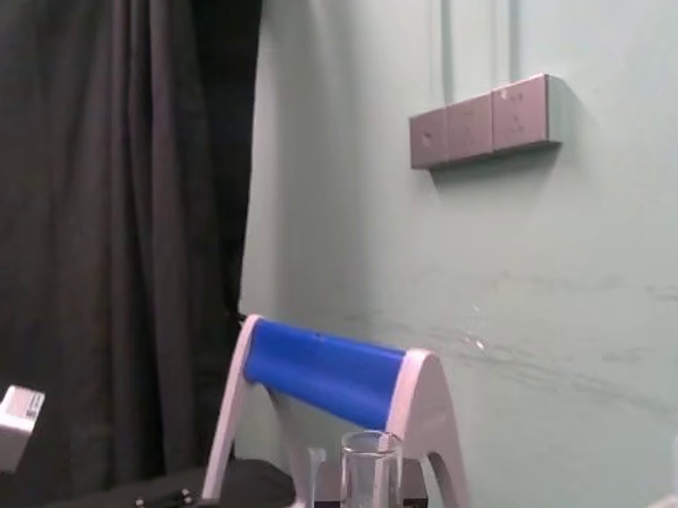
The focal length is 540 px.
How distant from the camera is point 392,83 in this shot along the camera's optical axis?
102.6cm

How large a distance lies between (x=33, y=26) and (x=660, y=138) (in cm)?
118.4

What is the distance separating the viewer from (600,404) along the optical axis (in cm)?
69.3

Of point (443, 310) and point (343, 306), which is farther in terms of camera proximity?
point (343, 306)

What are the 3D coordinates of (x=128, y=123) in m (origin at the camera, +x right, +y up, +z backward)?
(-0.411, 0.255, -1.072)

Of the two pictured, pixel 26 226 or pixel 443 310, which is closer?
pixel 443 310

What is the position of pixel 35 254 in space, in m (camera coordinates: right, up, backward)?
(-0.647, -0.001, -1.148)

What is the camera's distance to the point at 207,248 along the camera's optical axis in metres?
1.028

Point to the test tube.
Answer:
(368, 466)

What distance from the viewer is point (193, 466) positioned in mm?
959

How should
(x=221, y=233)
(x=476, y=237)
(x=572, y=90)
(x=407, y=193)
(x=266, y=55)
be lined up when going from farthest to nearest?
(x=266, y=55) > (x=221, y=233) > (x=407, y=193) > (x=476, y=237) > (x=572, y=90)

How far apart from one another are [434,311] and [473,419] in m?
0.190

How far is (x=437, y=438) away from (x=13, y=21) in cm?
120.7

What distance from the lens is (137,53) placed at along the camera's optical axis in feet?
3.460

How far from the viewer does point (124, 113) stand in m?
1.094

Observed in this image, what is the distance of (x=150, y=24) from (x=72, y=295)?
579 millimetres

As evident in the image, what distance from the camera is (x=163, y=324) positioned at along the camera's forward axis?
976mm

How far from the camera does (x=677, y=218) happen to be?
619 millimetres
